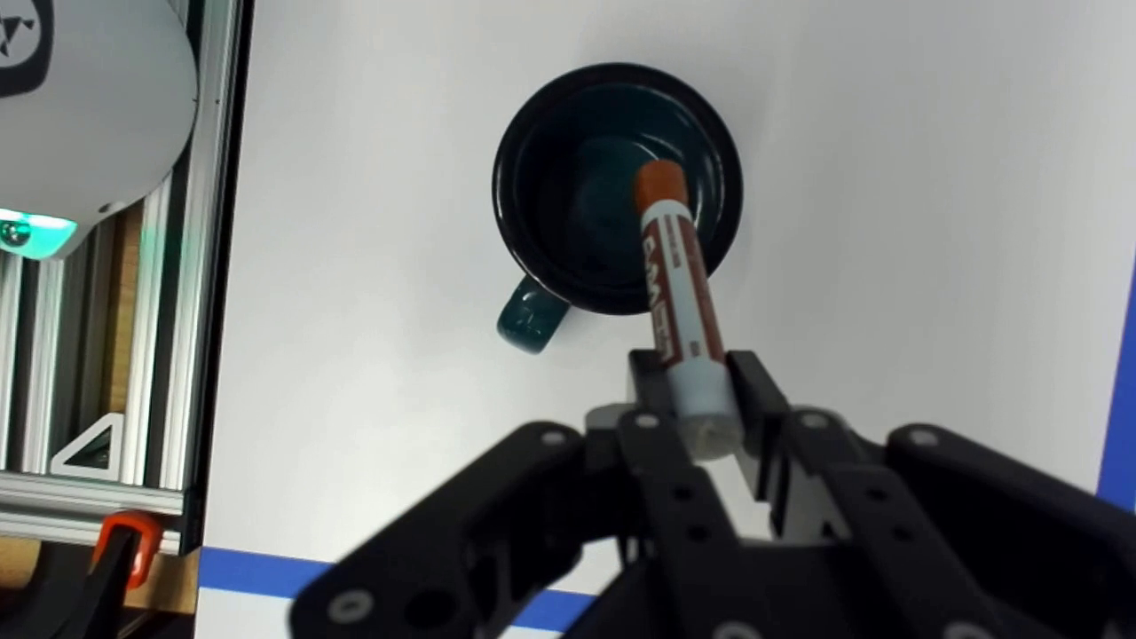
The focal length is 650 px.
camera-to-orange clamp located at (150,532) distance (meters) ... 0.355
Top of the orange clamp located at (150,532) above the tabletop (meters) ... 0.015
